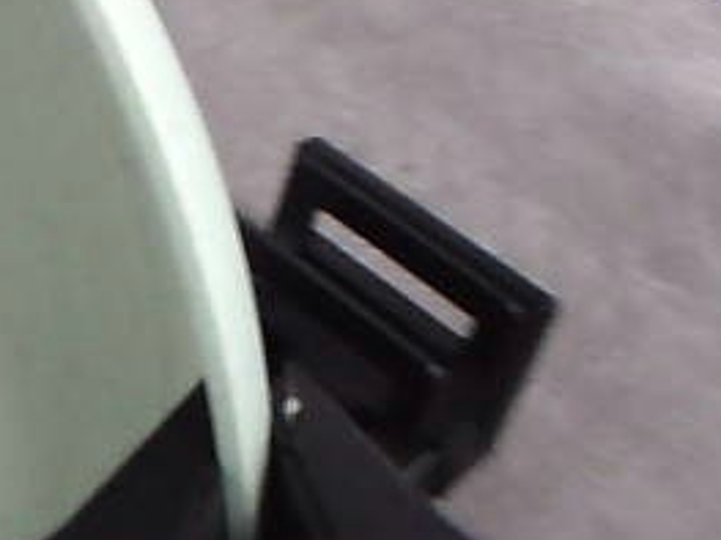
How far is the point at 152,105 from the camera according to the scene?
10.0cm

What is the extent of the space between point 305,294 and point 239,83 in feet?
0.80

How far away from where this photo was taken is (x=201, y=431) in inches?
4.49

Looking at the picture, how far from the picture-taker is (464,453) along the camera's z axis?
476 millimetres

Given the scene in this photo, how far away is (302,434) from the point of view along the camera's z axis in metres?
0.11

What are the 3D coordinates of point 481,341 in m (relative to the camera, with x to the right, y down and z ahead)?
(0.043, 0.025, 0.460)

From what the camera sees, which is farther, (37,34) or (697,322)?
(697,322)

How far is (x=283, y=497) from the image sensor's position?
107 millimetres

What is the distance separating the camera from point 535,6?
804 millimetres

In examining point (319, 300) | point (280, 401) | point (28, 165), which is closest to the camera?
point (280, 401)

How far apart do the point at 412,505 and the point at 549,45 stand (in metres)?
0.69

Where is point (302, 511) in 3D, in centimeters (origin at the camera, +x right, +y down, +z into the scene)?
(-0.5, 1.9, 10.1)

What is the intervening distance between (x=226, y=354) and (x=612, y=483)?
41.7cm

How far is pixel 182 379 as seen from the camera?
13.8 centimetres

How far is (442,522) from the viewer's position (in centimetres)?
9.7

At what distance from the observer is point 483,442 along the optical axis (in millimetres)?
486

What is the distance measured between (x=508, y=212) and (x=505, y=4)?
225 millimetres

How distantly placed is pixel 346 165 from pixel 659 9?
1.418 feet

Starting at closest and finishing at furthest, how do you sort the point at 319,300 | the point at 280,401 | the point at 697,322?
the point at 280,401, the point at 319,300, the point at 697,322

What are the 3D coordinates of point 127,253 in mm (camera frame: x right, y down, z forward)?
(-26, -2, 138)

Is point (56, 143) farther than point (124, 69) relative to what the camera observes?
Yes

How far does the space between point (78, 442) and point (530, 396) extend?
0.39 m
